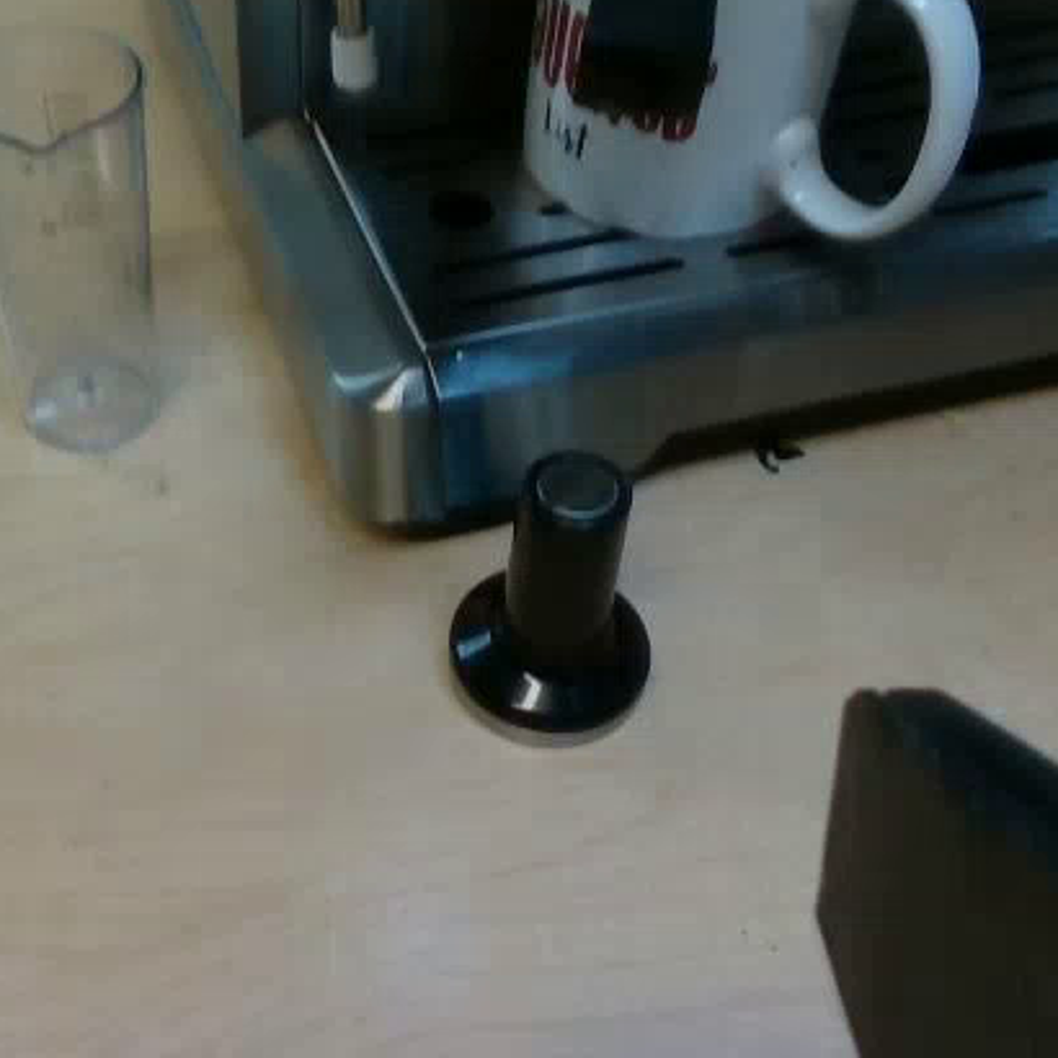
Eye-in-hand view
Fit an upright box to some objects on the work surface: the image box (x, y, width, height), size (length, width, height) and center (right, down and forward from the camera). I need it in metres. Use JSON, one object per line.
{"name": "black coffee tamper", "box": [452, 454, 198, 281], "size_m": [0.047, 0.033, 0.070], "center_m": [0.006, 0.017, 0.373]}

